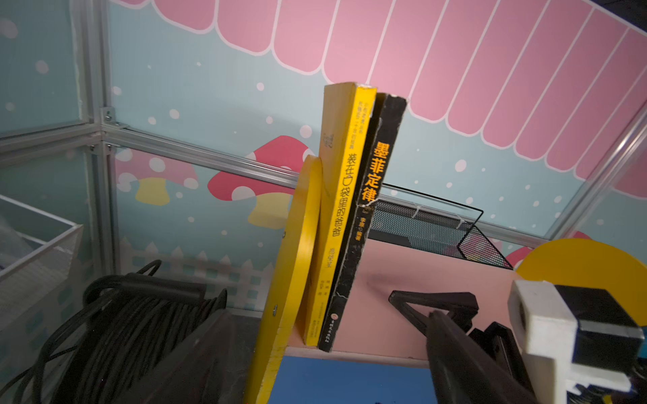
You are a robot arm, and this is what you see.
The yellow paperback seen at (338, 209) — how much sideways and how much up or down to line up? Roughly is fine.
You'd go 8 mm right and 8 mm up.
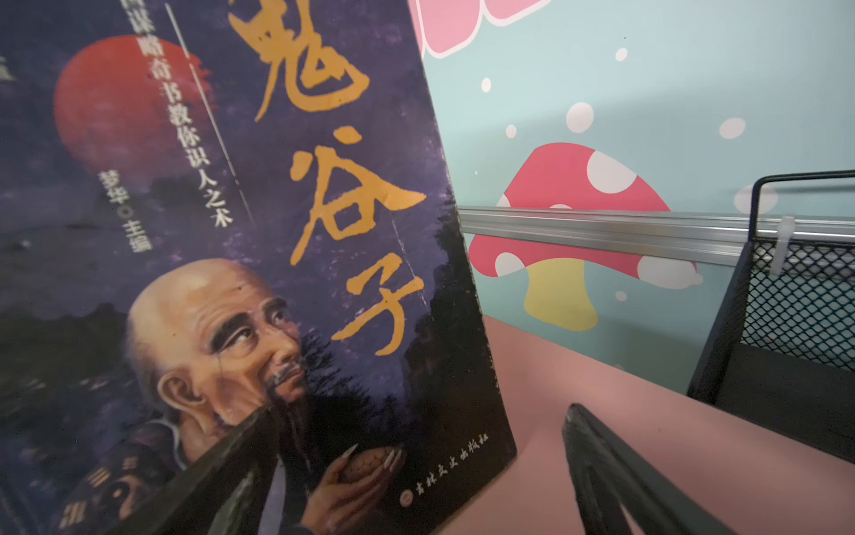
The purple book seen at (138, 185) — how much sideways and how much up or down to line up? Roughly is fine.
You'd go 75 mm left and 69 mm up.
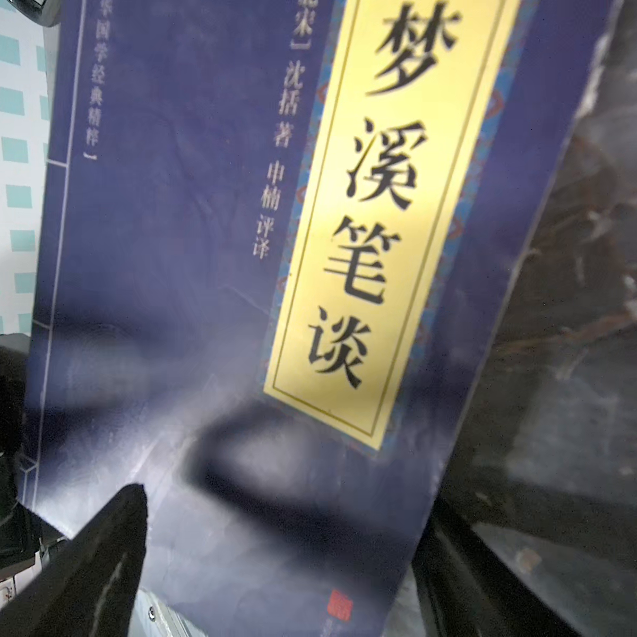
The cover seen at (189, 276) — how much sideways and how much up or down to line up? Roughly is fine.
You'd go 23 mm left and 54 mm up.
